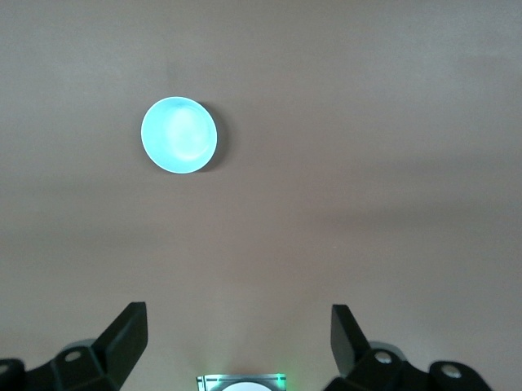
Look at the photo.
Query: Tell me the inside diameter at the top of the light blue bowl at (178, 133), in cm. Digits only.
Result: 11.2
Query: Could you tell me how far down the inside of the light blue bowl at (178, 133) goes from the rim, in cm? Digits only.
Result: 2.6
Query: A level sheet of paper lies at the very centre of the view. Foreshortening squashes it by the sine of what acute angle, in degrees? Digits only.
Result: 73
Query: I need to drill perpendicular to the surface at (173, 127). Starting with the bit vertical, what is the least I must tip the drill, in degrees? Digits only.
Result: 4
